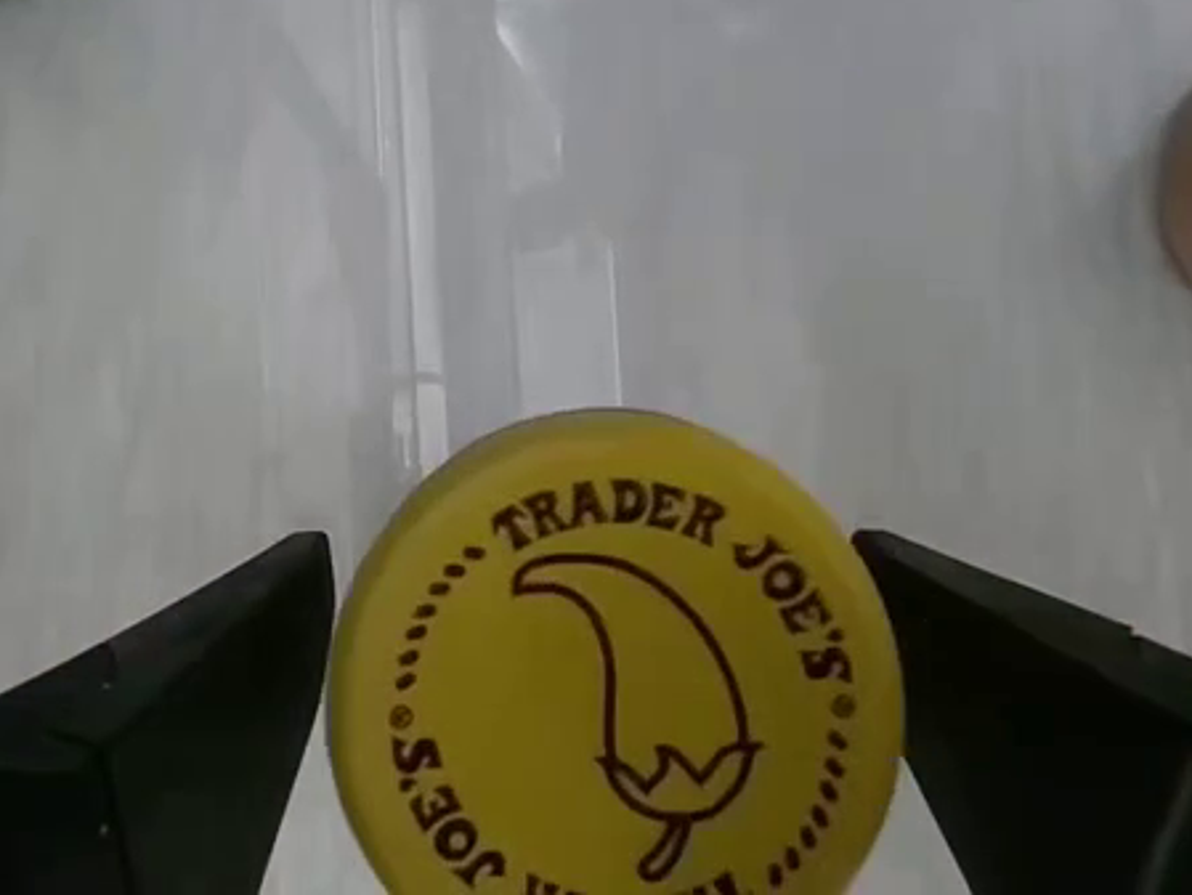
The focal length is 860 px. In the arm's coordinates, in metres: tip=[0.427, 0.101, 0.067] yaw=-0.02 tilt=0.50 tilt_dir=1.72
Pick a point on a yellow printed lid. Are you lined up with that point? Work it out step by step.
Yellow printed lid: pixel (617, 686)
Going straight down, the gripper lands at: (604, 566)
Offset right in the image ≈ 0.001 m
Offset up in the image ≈ -0.008 m
Image right, in the arm's axes = (cos(yaw), sin(yaw)) = (cos(-0.02), sin(-0.02)) = (1.000, -0.020)
Image up, in the arm's axes = (-sin(yaw), cos(yaw)) = (0.020, 1.000)
Move = offset right * image right + offset up * image up = 0.001 * (1.000, -0.020) + (-0.008) * (0.020, 1.000) = (0.001, -0.008) m
New position = tip + move = (0.427, 0.101) + (0.001, -0.008) = (0.428, 0.093) m
Distance to move = sqrt(0.001^2 + (-0.008)^2) = 0.008 m
Lined up (within 0.02 m)? 0.008 < 0.02, so yes
